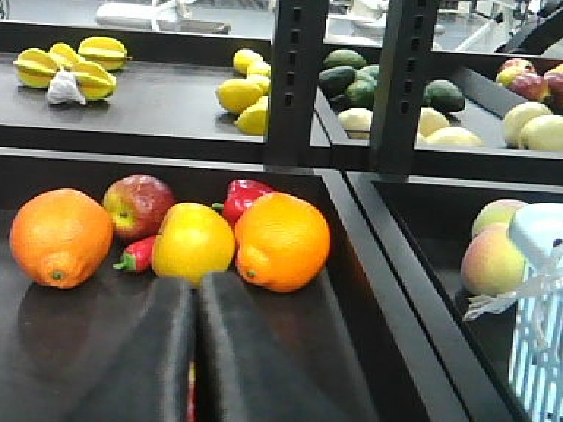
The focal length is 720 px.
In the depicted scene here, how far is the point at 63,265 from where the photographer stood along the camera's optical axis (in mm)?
645

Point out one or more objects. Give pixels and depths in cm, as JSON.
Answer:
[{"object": "yellow fruit", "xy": [193, 240], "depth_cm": 66.8}, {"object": "red pepper", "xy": [247, 196], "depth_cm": 77.2}]

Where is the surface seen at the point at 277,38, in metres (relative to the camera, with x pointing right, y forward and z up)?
(-0.004, 0.802, 0.193)

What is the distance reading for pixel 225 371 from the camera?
9.5 cm

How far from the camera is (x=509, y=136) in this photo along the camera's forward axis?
1187mm

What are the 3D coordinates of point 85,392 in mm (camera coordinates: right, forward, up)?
(-149, 552, -137)

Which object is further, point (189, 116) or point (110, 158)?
point (189, 116)

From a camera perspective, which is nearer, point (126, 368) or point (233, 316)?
point (126, 368)

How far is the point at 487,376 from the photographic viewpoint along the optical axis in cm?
54.0

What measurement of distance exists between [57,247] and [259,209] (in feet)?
0.639

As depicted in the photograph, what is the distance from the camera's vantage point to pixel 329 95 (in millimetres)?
1355

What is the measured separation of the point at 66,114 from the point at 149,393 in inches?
45.02

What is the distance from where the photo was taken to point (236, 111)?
1.241 metres

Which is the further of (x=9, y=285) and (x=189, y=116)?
(x=189, y=116)

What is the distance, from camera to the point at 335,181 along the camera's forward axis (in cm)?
83.9

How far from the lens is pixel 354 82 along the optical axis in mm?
1362

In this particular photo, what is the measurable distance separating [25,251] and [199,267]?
6.30 inches

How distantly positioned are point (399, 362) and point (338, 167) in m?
0.447
